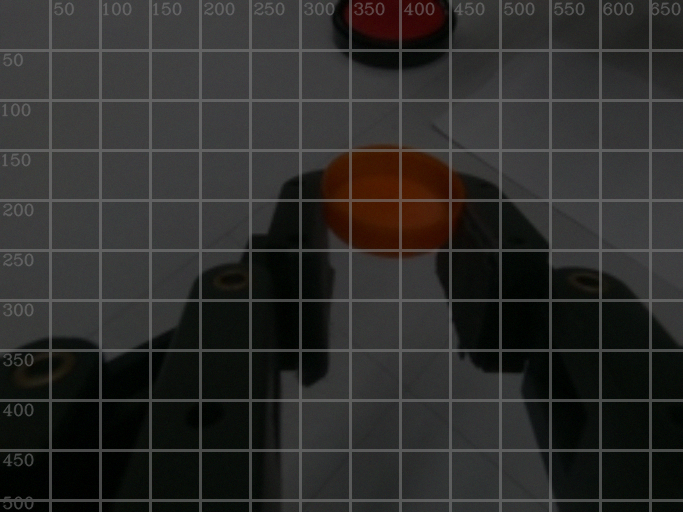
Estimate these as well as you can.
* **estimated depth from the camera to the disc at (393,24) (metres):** 0.249
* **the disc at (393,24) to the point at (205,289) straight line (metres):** 0.222
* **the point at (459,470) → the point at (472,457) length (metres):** 0.006
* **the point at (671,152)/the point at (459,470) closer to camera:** point at (459,470)
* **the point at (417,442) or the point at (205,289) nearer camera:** point at (205,289)
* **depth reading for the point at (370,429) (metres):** 0.142
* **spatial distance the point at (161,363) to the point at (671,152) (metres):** 0.234
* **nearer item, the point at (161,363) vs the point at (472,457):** point at (161,363)
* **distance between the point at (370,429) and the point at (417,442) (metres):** 0.015
